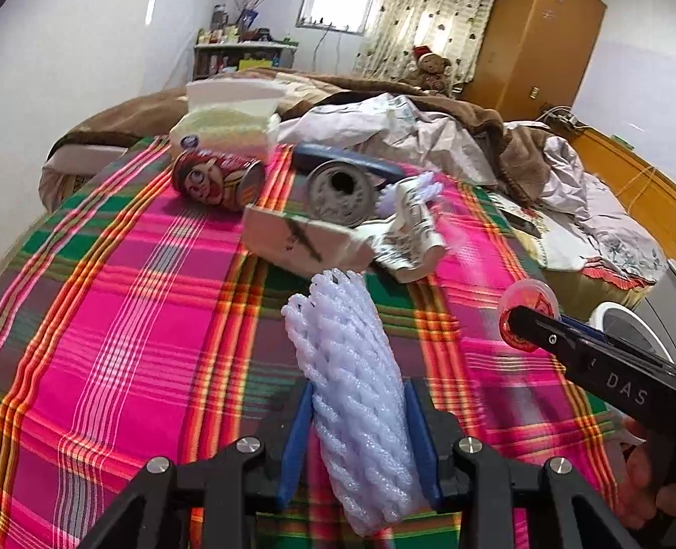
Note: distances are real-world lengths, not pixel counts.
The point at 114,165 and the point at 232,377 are 383 mm apart.
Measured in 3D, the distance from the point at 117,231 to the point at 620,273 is 1186 mm.
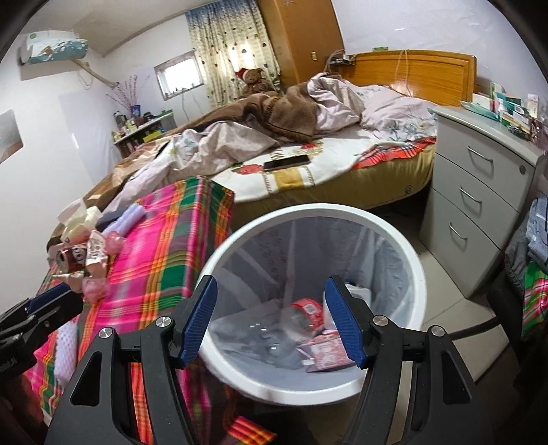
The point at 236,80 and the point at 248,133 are 1936 mm apart.
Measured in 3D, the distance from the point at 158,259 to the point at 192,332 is 255 mm.
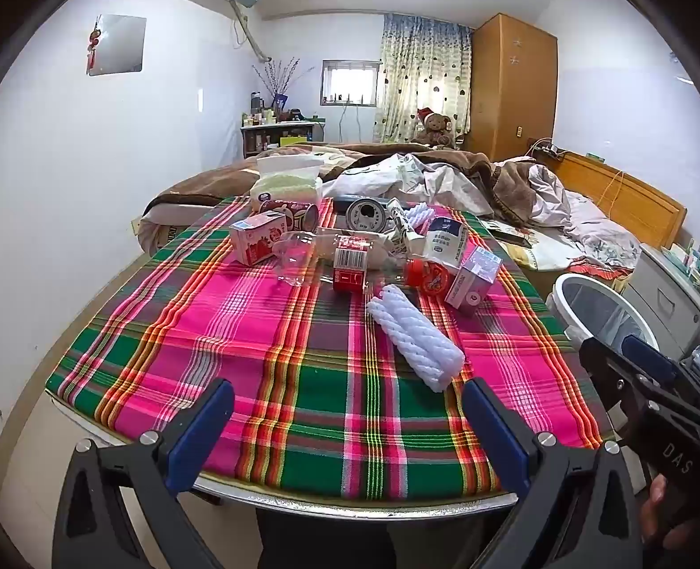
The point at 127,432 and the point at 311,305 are 216 mm apart.
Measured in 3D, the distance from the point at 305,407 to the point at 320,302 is 127 mm.
